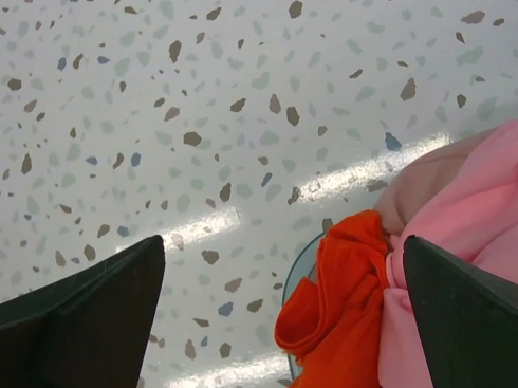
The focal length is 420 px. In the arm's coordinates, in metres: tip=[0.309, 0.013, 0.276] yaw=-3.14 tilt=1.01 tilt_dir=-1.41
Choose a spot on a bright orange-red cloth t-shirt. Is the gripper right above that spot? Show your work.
Bright orange-red cloth t-shirt: pixel (328, 327)
Where the gripper would land: (338, 244)
Offset right in the picture: about -0.004 m
Offset up in the picture: about -0.053 m
Picture right, in the arm's axes = (cos(yaw), sin(yaw)) = (cos(-3.14), sin(-3.14)) = (-1.000, -0.002)
Picture up, in the arm's axes = (-sin(yaw), cos(yaw)) = (0.002, -1.000)
Move = offset right * picture right + offset up * picture up = -0.004 * (-1.000, -0.002) + (-0.053) * (0.002, -1.000) = (0.004, 0.053) m
Goal = tip + move = (0.309, 0.013) + (0.004, 0.053) = (0.313, 0.066) m
Length of the move = sqrt(0.004^2 + 0.053^2) = 0.053 m
Lined up (within 0.02 m)? 0.053 >= 0.02, so no
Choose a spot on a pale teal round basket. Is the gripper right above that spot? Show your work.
Pale teal round basket: pixel (304, 261)
Where the gripper would land: (338, 244)
Offset right in the picture: about -0.047 m
Offset up in the picture: about -0.017 m
Picture right, in the arm's axes = (cos(yaw), sin(yaw)) = (cos(-3.14), sin(-3.14)) = (-1.000, -0.002)
Picture up, in the arm's axes = (-sin(yaw), cos(yaw)) = (0.002, -1.000)
Move = offset right * picture right + offset up * picture up = -0.047 * (-1.000, -0.002) + (-0.017) * (0.002, -1.000) = (0.047, 0.017) m
Goal = tip + move = (0.309, 0.013) + (0.047, 0.017) = (0.356, 0.030) m
Length of the move = sqrt(0.047^2 + 0.017^2) = 0.050 m
Lined up (within 0.02 m)? 0.050 >= 0.02, so no
